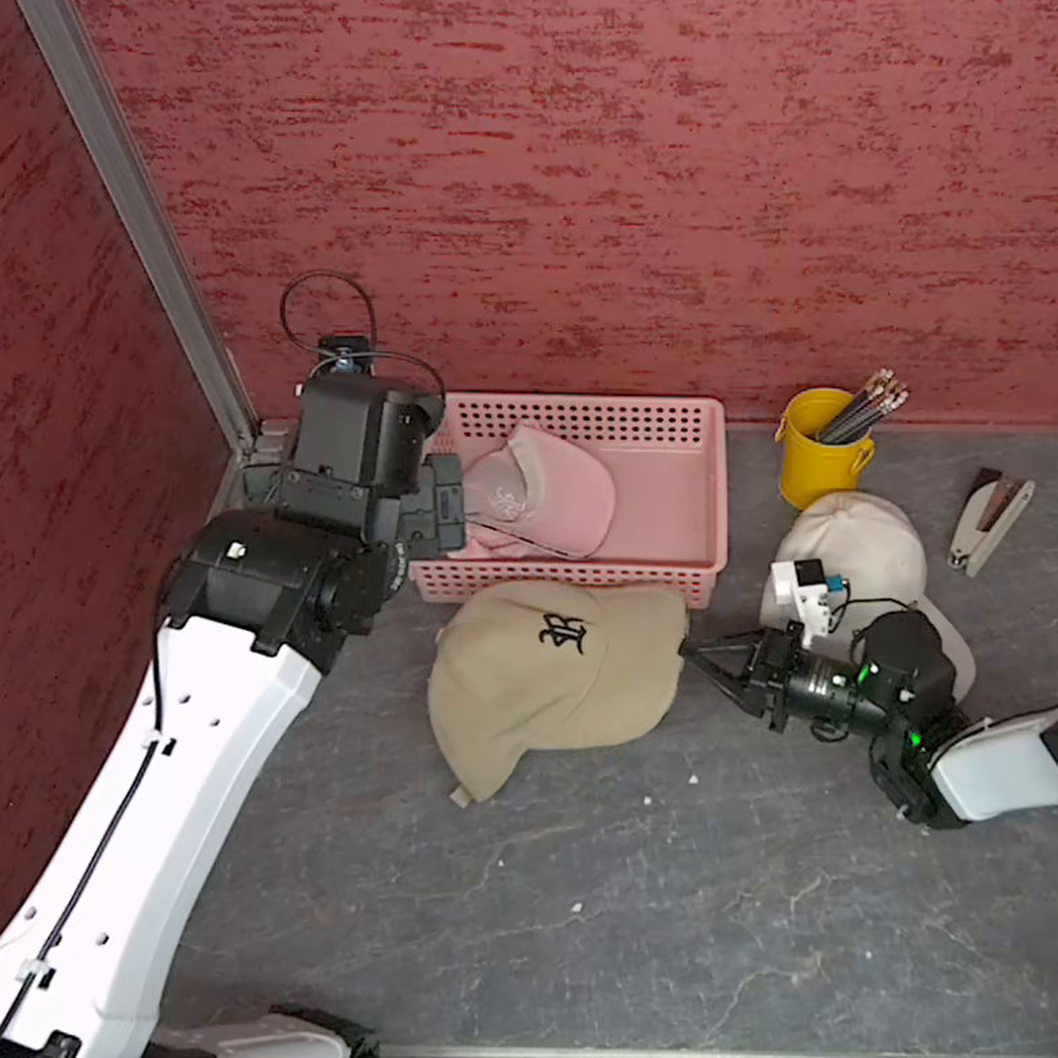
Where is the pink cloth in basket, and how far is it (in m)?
(535, 497), 1.135 m
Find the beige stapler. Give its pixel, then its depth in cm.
(990, 509), 112.7 cm
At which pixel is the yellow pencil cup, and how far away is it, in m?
(814, 468), 1.101 m
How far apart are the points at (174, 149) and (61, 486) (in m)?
0.354
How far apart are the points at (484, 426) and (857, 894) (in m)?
0.668
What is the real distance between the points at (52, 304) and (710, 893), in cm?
79.7
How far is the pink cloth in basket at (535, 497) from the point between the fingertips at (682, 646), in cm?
34.7
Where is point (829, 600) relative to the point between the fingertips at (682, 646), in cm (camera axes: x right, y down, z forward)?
12.9, -4.0, 0.4
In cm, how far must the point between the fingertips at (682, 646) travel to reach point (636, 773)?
15.9
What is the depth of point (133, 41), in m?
0.900
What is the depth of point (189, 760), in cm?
43.0
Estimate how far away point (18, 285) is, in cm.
84.6
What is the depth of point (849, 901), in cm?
86.9
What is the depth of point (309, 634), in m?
0.471
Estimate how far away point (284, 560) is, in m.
0.468
